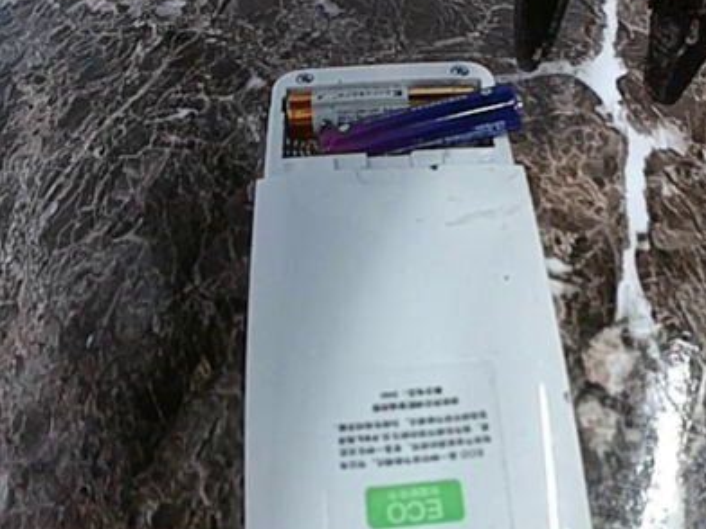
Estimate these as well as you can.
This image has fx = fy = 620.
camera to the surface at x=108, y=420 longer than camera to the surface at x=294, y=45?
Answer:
no
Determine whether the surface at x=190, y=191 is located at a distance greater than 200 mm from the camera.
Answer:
no
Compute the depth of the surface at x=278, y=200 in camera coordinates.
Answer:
Roughly 118 mm.
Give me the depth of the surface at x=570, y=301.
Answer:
It's about 123 mm away.
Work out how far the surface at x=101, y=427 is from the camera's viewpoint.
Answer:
116 mm or so.
